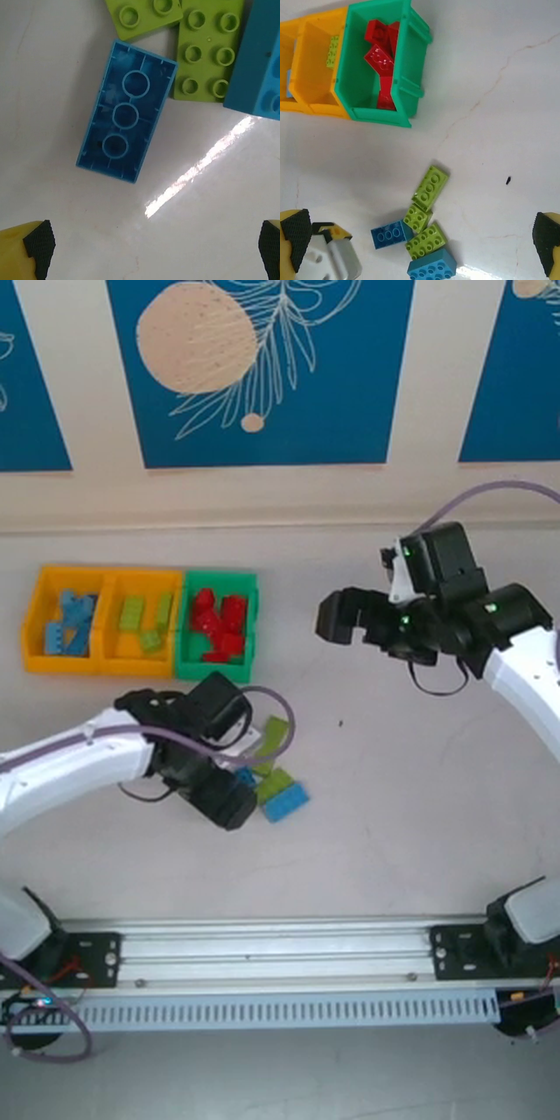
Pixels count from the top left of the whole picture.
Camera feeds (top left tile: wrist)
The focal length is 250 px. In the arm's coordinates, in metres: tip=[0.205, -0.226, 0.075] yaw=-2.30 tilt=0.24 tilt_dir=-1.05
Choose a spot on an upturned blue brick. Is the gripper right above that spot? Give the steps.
Upturned blue brick: at (126, 110)
Going straight down, the gripper lands at: (147, 176)
Offset right in the image ≈ -0.010 m
Offset up in the image ≈ 0.042 m
Image right, in the arm's axes = (cos(yaw), sin(yaw)) = (cos(-2.30), sin(-2.30)) = (-0.666, -0.746)
Image up, in the arm's axes = (-sin(yaw), cos(yaw)) = (0.746, -0.666)
Move = offset right × image right + offset up × image up = -0.010 × (-0.666, -0.746) + 0.042 × (0.746, -0.666) = (0.038, -0.021) m
Target = tip + move = (0.205, -0.226) + (0.038, -0.021) = (0.243, -0.247) m
Distance to move = √(0.038² + (-0.021)²) = 0.043 m
Lined up (within 0.02 m)? 0.043 ≥ 0.02, so no
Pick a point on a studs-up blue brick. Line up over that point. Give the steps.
Studs-up blue brick: at (279, 53)
Going straight down, the gripper lands at: (147, 176)
Offset right in the image ≈ 0.060 m
Offset up in the image ≈ 0.067 m
Image right, in the arm's axes = (cos(yaw), sin(yaw)) = (cos(-2.30), sin(-2.30)) = (-0.666, -0.746)
Image up, in the arm's axes = (-sin(yaw), cos(yaw)) = (0.746, -0.666)
Move = offset right × image right + offset up × image up = 0.060 × (-0.666, -0.746) + 0.067 × (0.746, -0.666) = (0.010, -0.089) m
Target = tip + move = (0.205, -0.226) + (0.010, -0.089) = (0.215, -0.315) m
Distance to move = √(0.010² + (-0.089)²) = 0.090 m
Already lined up (within 0.02 m)? 0.090 ≥ 0.02, so no
